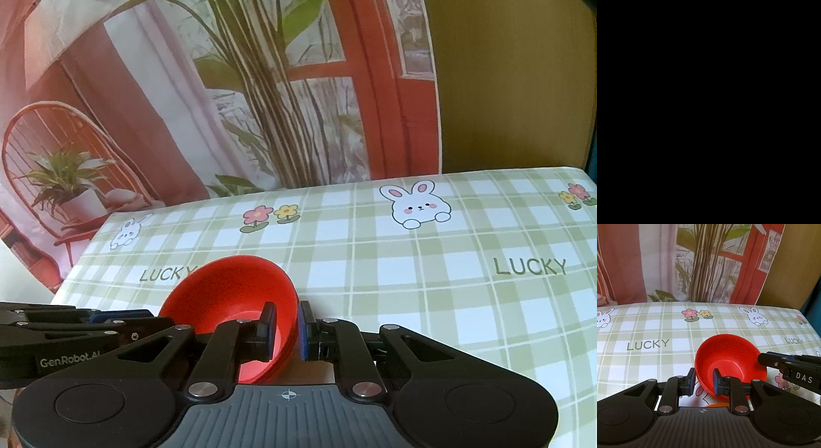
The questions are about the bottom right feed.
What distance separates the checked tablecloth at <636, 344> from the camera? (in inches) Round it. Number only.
9
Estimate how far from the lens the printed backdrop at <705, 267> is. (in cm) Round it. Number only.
31
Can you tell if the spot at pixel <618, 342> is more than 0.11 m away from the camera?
yes
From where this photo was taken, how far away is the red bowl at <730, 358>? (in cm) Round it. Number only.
23
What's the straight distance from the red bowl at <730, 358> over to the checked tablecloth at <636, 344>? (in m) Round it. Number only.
0.18
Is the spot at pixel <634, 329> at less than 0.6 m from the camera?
yes
